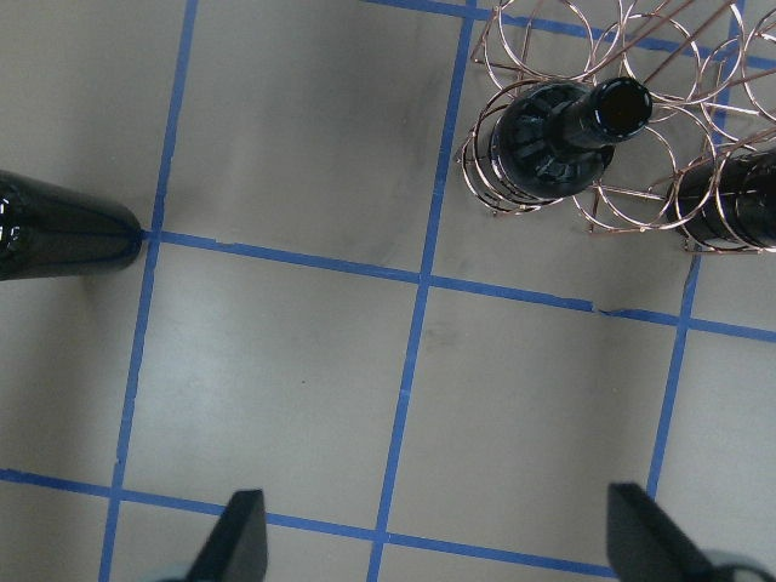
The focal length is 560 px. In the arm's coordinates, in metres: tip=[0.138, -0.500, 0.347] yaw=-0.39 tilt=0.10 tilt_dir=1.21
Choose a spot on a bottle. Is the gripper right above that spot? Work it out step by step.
Bottle: at (555, 133)
Where the gripper would land: (407, 359)
Error right in the picture ~ 0.081 m
Error up in the picture ~ 0.146 m
Picture right, in the arm's axes = (cos(yaw), sin(yaw)) = (cos(-0.39), sin(-0.39)) = (0.925, -0.380)
Picture up, in the arm's axes = (-sin(yaw), cos(yaw)) = (0.380, 0.925)
Move = error right * picture right + error up * picture up = 0.081 * (0.925, -0.380) + 0.146 * (0.380, 0.925) = (0.130, 0.104) m
Goal = tip + move = (0.138, -0.500) + (0.130, 0.104) = (0.268, -0.396) m
Length of the move = sqrt(0.130**2 + 0.104**2) = 0.166 m
Lined up (within 0.02 m)? 0.166 >= 0.02, so no
